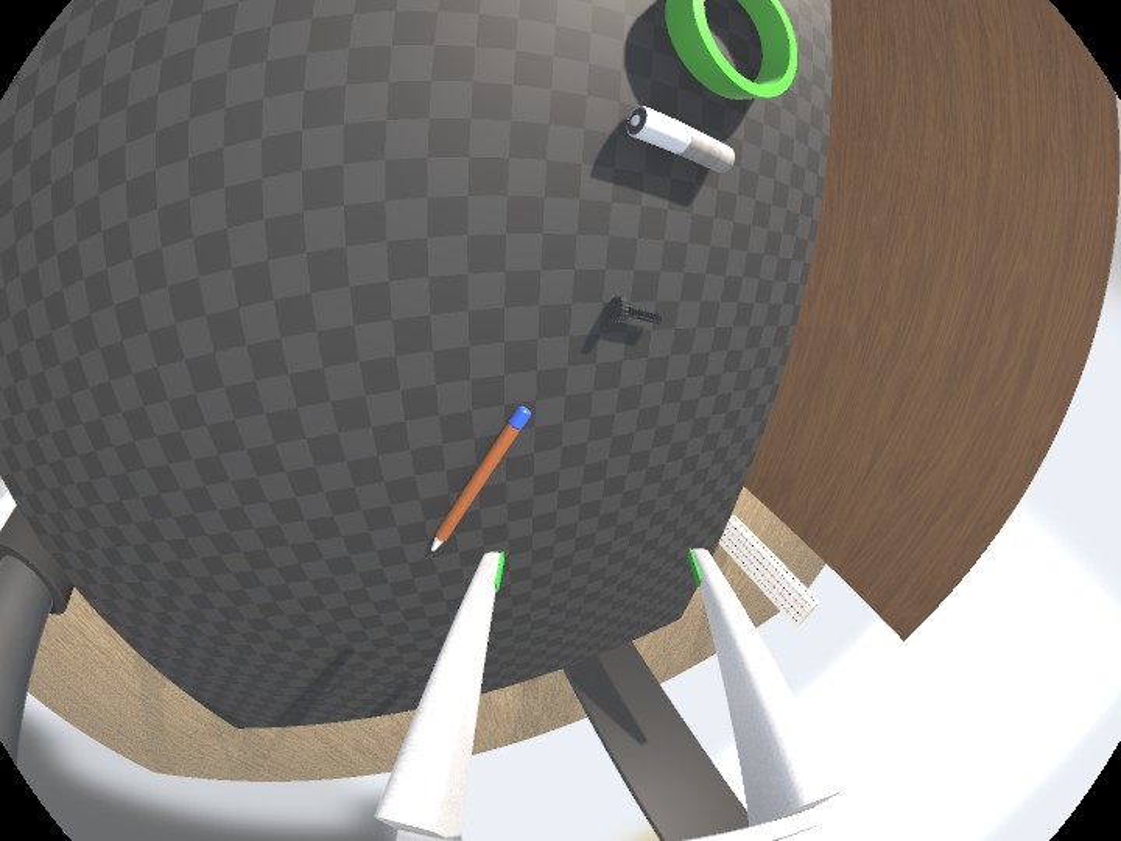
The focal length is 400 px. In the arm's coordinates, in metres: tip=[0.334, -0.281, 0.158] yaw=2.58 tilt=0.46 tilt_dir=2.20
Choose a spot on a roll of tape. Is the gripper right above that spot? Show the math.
Roll of tape: pixel (715, 67)
Spot straight below the gripper: (517, 430)
Gap right in the picture ≈ 0.118 m
Gap up in the picture ≈ 0.207 m
Picture right, in the arm's axes = (cos(yaw), sin(yaw)) = (cos(2.58), sin(2.58)) = (-0.846, 0.533)
Picture up, in the arm's axes = (-sin(yaw), cos(yaw)) = (-0.533, -0.846)
Move = gap right * picture right + gap up * picture up = 0.118 * (-0.846, 0.533) + 0.207 * (-0.533, -0.846) = (-0.210, -0.112) m
Goal = tip + move = (0.334, -0.281) + (-0.210, -0.112) = (0.124, -0.393) m
Length of the move = sqrt((-0.210)^2 + (-0.112)^2) = 0.238 m
Lined up (within 0.02 m)? 0.238 >= 0.02, so no
